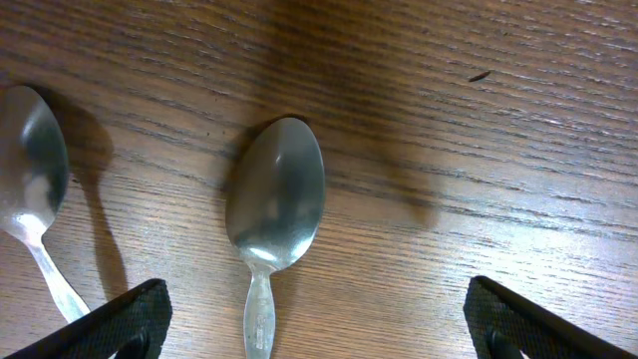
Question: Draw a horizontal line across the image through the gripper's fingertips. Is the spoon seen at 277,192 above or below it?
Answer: Above

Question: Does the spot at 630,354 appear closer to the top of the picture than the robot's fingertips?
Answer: No

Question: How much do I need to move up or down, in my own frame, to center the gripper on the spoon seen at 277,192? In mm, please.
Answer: Up by 29 millimeters

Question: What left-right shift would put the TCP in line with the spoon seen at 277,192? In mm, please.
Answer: Left by 11 millimeters

